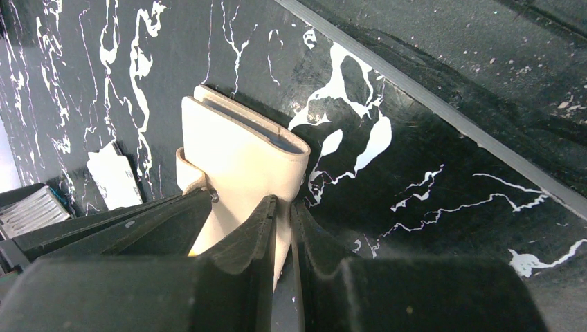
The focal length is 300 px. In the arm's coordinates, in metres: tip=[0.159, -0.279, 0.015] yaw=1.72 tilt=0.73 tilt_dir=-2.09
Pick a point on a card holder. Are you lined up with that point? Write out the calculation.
Card holder: at (239, 148)
Where the gripper would land if it went straight down: (289, 199)
Offset right in the picture: about -0.020 m
Offset up in the picture: about 0.028 m
Picture right, in the arm's axes = (cos(yaw), sin(yaw)) = (cos(1.72), sin(1.72)) = (-0.149, 0.989)
Picture up, in the arm's axes = (-sin(yaw), cos(yaw)) = (-0.989, -0.149)
Move = offset right * picture right + offset up * picture up = -0.020 * (-0.149, 0.989) + 0.028 * (-0.989, -0.149) = (-0.025, -0.024) m
Goal = tip + move = (0.159, -0.279) + (-0.025, -0.024) = (0.134, -0.303) m
Distance to move = sqrt((-0.025)^2 + (-0.024)^2) = 0.035 m
Lined up (within 0.02 m)? 0.035 >= 0.02, so no
